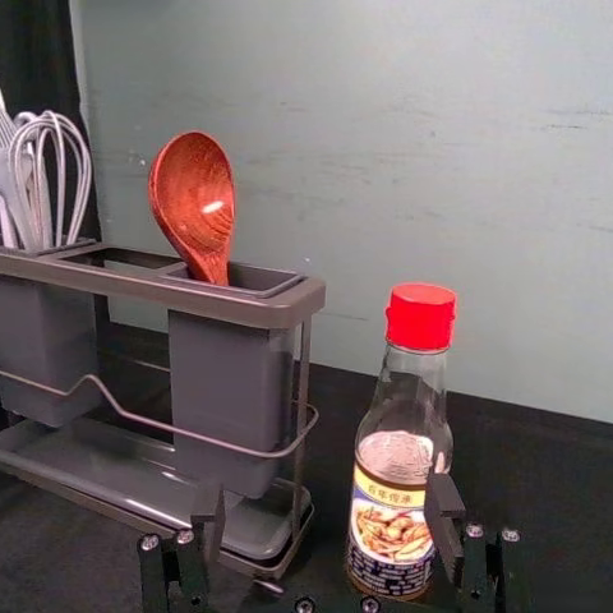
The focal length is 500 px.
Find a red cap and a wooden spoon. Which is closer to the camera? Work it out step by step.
Red cap: pixel (420, 312), depth ≈ 20.9 cm
Wooden spoon: pixel (190, 173), depth ≈ 27.1 cm
Compare the depths: 20.9 < 27.1
Closer: red cap
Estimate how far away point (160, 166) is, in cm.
25.4
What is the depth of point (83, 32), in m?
0.87
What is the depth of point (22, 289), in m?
0.30
